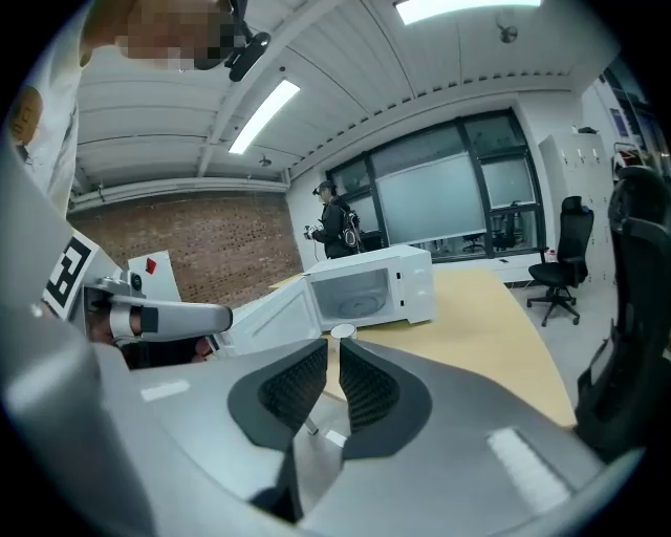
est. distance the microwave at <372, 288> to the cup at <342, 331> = 0.41 metres
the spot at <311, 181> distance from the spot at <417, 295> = 3.28 metres
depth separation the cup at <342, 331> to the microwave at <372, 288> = 0.37 metres
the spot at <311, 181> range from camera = 3.08 metres
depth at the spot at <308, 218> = 3.39 metres
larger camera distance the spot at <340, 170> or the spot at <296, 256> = the spot at <296, 256>
